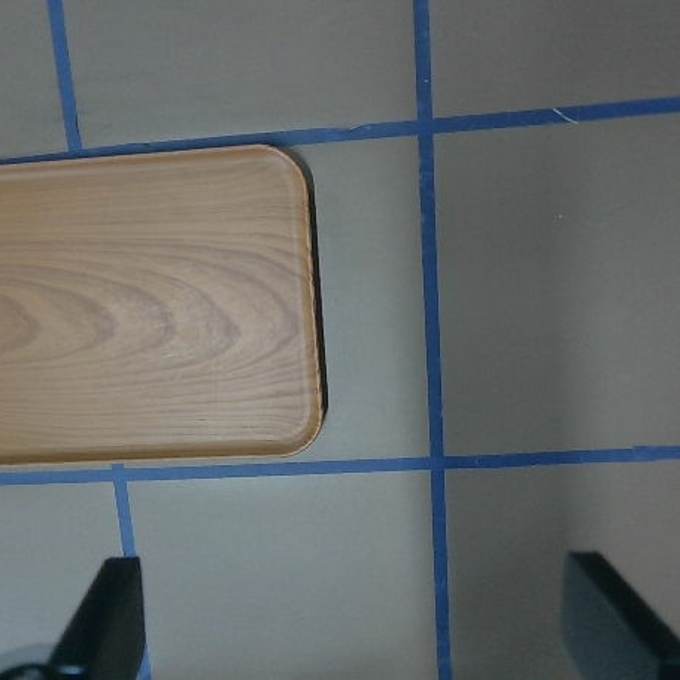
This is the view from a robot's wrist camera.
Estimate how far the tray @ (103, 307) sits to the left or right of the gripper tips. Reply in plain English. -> The arm's lateral step to align the jaws with the tray is 15.6 cm to the left.
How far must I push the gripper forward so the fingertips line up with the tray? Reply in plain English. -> Along the gripper's pointing direction, the tray lies ahead of the fingertips by 35.4 cm.
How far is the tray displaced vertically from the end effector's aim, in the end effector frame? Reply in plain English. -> In the gripper frame, the tray's up/down displacement from the approach line is 3.0 cm up.
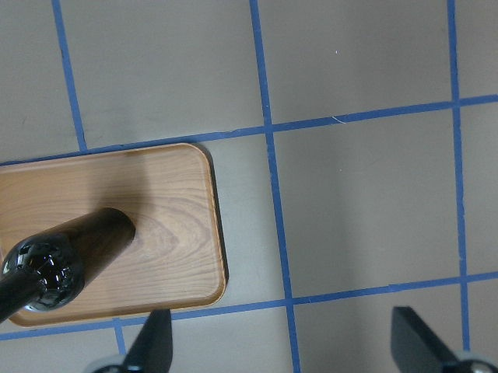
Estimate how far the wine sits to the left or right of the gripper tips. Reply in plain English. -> The arm's lateral step to align the jaws with the wine is 18.3 cm to the left.
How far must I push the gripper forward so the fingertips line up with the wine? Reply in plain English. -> Along the gripper's pointing direction, the wine lies ahead of the fingertips by 14.0 cm.
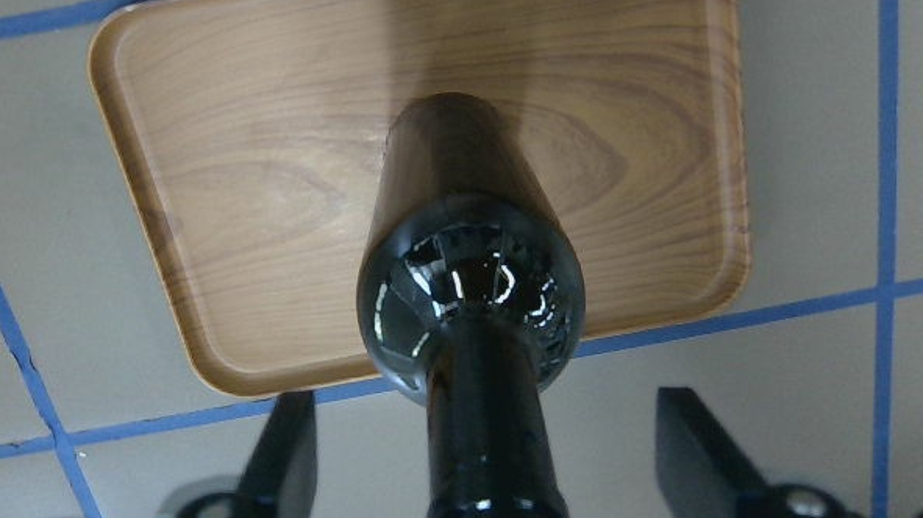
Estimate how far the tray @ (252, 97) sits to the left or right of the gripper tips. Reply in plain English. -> The arm's lateral step to align the jaws with the tray is 10.2 cm to the left.
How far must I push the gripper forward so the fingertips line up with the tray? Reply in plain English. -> Along the gripper's pointing direction, the tray lies ahead of the fingertips by 21.2 cm.
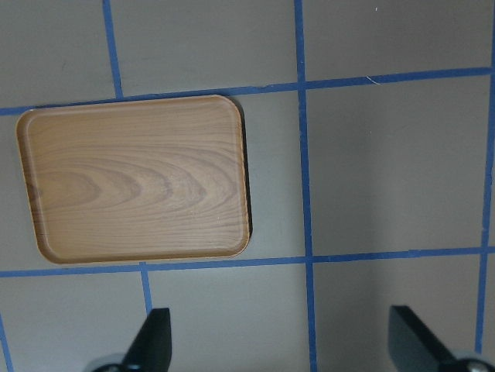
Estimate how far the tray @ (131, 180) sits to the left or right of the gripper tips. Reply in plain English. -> The arm's lateral step to align the jaws with the tray is 18.1 cm to the left.
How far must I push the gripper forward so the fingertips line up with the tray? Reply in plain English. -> Along the gripper's pointing direction, the tray lies ahead of the fingertips by 34.9 cm.
